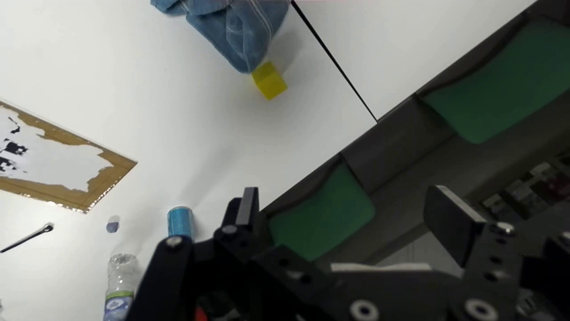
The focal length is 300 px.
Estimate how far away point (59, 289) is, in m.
0.94
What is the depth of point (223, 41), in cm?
56.0
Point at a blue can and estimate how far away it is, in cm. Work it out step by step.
Position in the image: (180, 222)
Opposite edges: (167, 224), (194, 222)
Size in pixels = √((194 - 167)² + (224 - 222)²) = 27 px
Actual size ≈ 7.0 cm
Distance = focal length · actual size / size in pixels = 300 · 7.0 / 27 = 77.8 cm
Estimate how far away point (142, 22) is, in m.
0.51
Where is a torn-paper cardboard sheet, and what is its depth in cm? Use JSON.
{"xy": [53, 156], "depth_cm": 62.5}
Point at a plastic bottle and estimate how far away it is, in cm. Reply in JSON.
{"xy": [119, 285], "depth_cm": 84.5}
